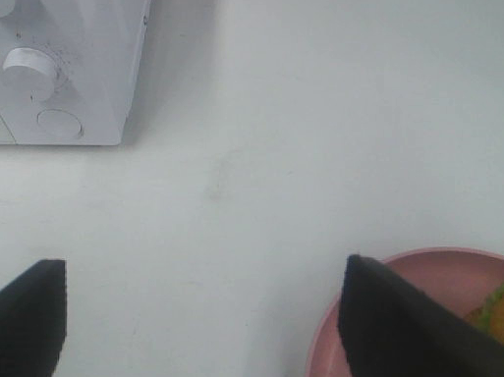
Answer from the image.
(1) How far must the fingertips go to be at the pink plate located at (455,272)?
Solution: 28.5 cm
